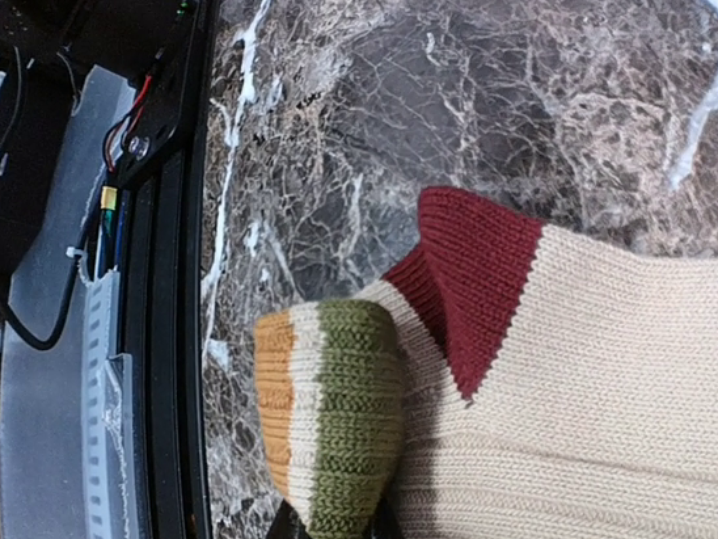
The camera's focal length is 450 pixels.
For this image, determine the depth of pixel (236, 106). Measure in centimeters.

18.3 cm.

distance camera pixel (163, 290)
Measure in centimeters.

It's about 18.4 cm away.

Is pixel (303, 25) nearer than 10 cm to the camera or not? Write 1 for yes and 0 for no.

0

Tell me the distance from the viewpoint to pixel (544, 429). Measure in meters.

Roughly 0.073 m.

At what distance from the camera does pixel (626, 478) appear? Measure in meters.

Estimated at 0.063 m.

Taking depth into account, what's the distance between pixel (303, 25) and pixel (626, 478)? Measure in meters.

~0.186 m

